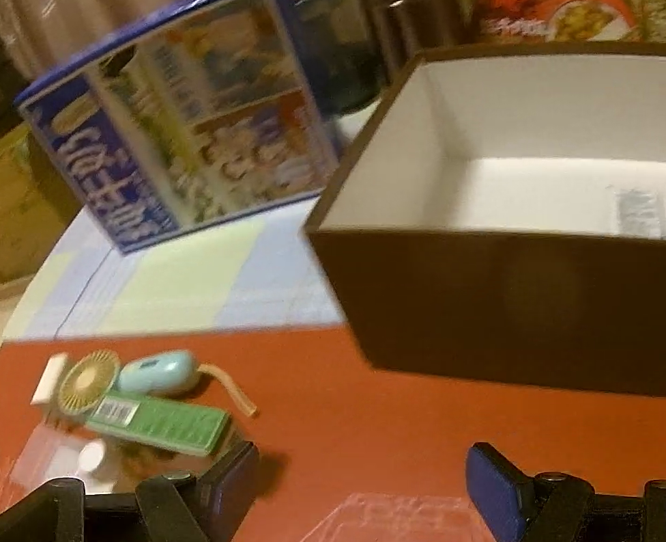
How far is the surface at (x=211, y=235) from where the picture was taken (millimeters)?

Its depth is about 525 mm.

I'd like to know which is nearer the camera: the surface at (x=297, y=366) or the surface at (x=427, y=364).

It's the surface at (x=427, y=364).

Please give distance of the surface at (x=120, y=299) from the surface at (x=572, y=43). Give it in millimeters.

They're about 483 mm apart.

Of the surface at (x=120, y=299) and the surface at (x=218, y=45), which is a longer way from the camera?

The more distant is the surface at (x=120, y=299).

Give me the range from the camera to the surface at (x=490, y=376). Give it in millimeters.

The surface at (x=490, y=376) sits about 293 mm away.

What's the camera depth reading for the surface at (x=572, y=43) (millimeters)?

Estimated at 348 mm.

